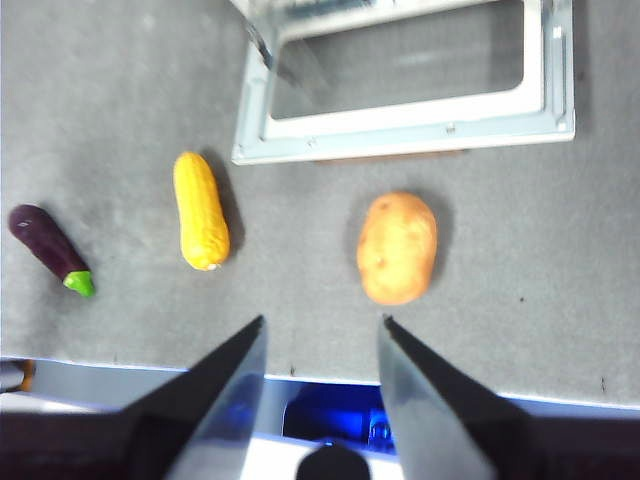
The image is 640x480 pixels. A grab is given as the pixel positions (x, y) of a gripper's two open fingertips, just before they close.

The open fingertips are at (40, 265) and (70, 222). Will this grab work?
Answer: Yes

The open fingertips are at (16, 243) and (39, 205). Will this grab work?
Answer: No

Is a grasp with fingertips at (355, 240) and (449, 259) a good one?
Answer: Yes

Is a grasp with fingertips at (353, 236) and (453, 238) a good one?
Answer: Yes

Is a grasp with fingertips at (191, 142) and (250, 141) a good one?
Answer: No

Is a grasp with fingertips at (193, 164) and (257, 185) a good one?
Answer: No

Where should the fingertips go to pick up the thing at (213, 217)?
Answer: [[185, 263], [239, 199]]

